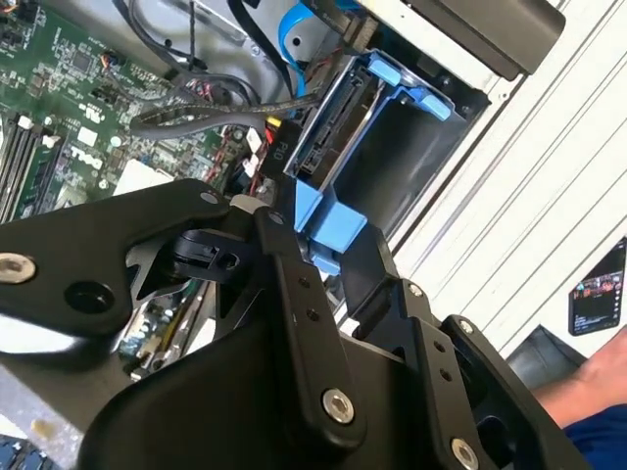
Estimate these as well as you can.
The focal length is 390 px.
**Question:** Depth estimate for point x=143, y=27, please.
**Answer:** Somewhere near 31.1 cm.

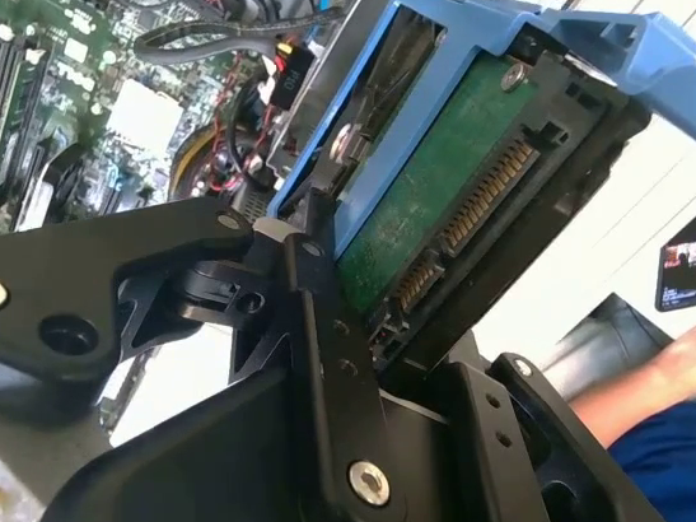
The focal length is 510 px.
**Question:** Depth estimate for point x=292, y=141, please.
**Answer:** Somewhere near 25.5 cm.

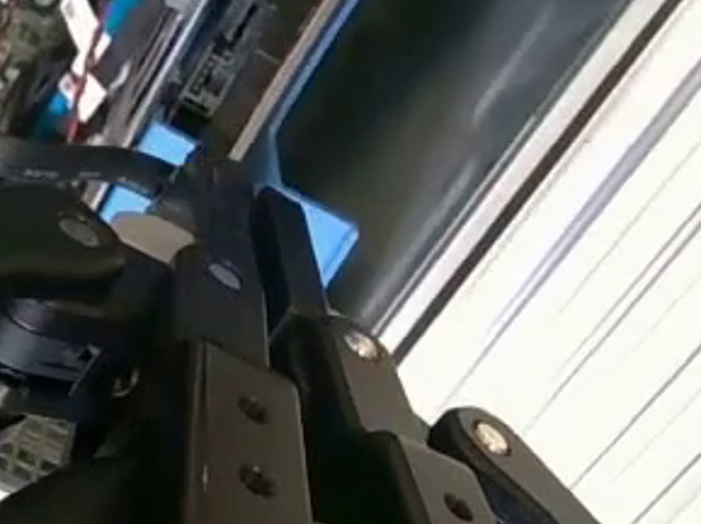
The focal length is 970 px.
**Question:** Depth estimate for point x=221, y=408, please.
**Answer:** Somewhere near 9.1 cm.

